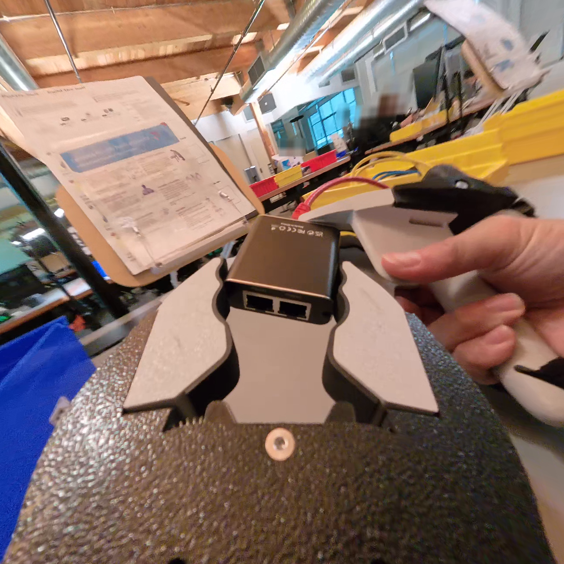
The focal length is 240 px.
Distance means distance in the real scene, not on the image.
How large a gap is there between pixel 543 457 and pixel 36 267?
4137mm

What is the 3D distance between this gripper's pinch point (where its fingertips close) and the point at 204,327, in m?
0.072

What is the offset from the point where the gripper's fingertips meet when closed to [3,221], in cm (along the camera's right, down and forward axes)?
(-569.3, -122.2, 468.7)

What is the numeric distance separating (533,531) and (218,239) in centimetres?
48.5

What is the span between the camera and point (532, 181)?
0.410 m

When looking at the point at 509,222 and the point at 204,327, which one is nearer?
the point at 204,327

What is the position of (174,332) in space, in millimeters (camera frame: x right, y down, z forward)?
(-36, 17, 80)

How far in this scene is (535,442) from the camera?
0.124 m

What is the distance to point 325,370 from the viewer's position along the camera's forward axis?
0.251 feet

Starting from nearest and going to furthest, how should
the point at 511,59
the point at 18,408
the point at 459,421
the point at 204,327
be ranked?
the point at 459,421 → the point at 204,327 → the point at 18,408 → the point at 511,59

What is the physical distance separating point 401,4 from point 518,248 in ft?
24.222

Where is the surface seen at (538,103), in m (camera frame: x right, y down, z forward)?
(0.625, -0.434, 0.577)

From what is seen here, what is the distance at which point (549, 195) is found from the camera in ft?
1.130

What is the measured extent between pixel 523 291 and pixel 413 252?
0.057m

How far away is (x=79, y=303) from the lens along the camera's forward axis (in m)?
1.385

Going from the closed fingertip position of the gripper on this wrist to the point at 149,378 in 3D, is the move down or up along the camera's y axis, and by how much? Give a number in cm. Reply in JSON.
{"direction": "down", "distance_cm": 3.8}

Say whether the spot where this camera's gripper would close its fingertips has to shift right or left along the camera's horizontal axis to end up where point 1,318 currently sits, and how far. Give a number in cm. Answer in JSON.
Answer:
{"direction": "left", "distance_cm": 156.8}

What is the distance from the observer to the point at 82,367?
33.4cm

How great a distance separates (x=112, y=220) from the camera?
43.0 cm

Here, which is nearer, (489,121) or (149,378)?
(149,378)

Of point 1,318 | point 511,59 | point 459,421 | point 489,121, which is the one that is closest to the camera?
point 459,421

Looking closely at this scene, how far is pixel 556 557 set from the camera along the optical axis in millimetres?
94

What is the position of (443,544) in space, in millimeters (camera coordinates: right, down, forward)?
(26, 42, 37)

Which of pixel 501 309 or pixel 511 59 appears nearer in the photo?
pixel 501 309

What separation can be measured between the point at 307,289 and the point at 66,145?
0.591m

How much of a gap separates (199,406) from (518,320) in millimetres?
152

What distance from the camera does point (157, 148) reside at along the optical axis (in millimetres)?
501
